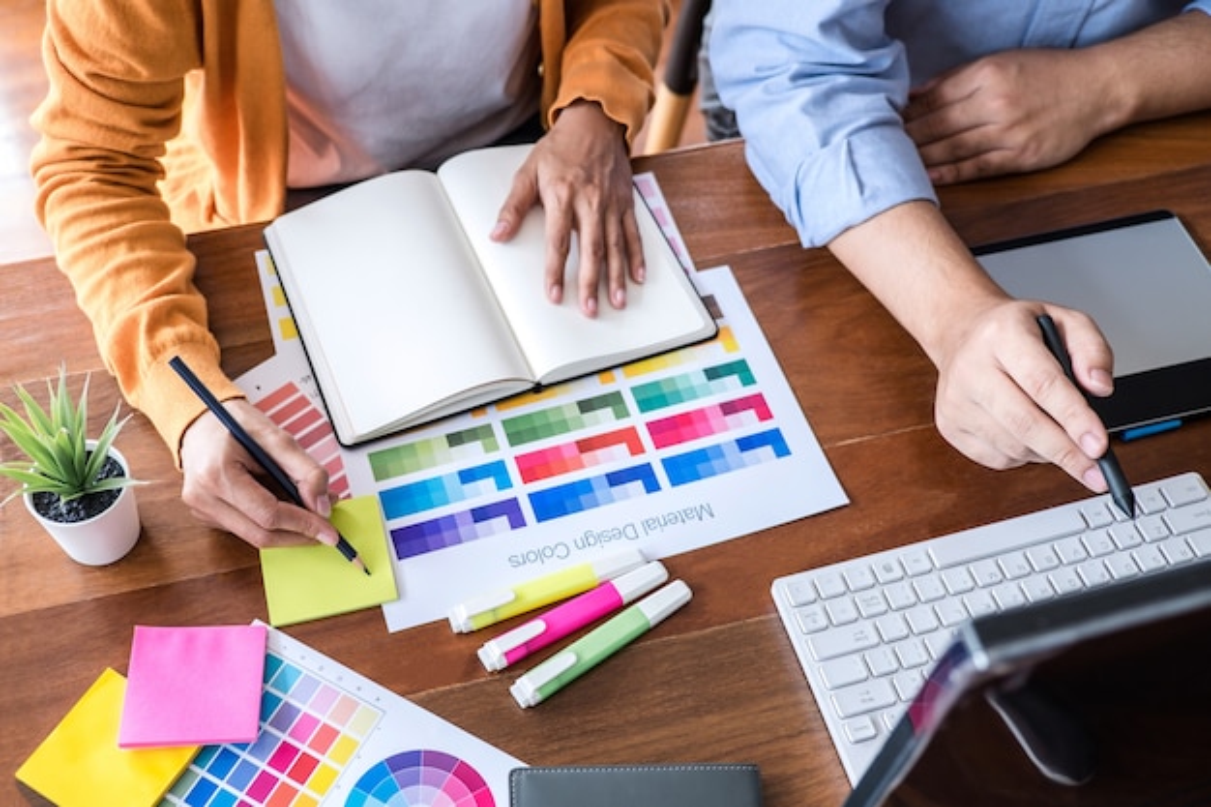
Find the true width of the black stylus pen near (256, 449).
about 0.7 centimeters
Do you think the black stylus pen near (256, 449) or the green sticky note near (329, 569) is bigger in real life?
the black stylus pen
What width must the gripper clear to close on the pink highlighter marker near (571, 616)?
about 1.6 centimeters
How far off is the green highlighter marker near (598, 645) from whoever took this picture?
about 105.1 centimeters
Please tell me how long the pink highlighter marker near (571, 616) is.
about 11.5 centimeters
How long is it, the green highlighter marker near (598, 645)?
about 11.4 centimeters
